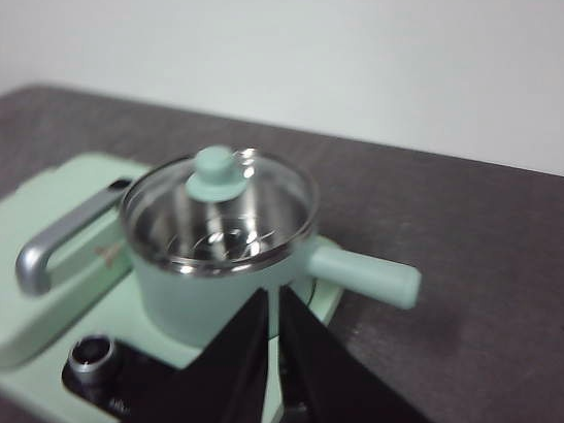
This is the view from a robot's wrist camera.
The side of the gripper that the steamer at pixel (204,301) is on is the left.
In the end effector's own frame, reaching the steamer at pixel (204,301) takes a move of 4.8 cm to the left, 12.3 cm down and 17.9 cm forward.
